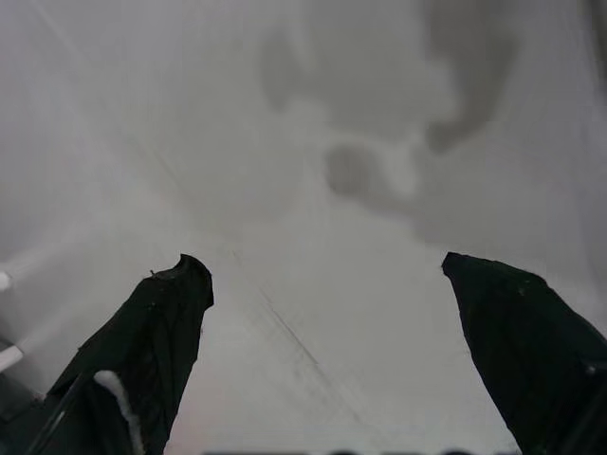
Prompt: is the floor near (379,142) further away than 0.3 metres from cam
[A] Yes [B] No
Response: [B] No

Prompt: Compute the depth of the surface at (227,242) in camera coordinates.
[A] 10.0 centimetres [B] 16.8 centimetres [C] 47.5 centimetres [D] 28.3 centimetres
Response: [D] 28.3 centimetres

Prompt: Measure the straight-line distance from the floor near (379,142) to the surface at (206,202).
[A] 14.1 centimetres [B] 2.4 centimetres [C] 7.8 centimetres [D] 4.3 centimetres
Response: [A] 14.1 centimetres

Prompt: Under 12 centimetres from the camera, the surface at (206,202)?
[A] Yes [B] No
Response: [B] No

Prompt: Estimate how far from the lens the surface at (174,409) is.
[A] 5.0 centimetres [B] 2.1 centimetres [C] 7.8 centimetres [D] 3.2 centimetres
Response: [C] 7.8 centimetres

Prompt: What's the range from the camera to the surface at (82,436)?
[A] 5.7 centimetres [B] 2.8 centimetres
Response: [A] 5.7 centimetres

